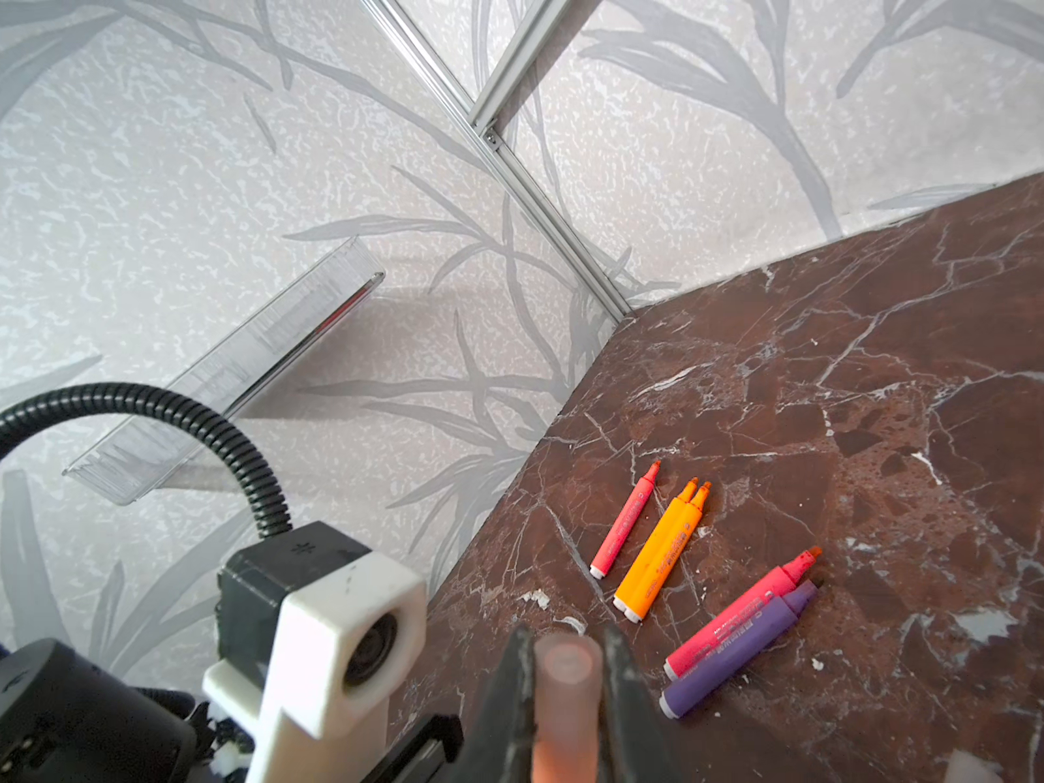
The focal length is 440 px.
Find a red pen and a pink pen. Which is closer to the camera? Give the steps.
Red pen: pixel (783, 577), depth ≈ 27.5 cm
Pink pen: pixel (622, 526), depth ≈ 41.4 cm
Compare the depths: 27.5 < 41.4
Closer to the camera: red pen
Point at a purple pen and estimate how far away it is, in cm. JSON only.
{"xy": [774, 618], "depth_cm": 26.2}
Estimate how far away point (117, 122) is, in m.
0.514
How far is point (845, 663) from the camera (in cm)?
23.5
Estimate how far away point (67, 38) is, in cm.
49.6
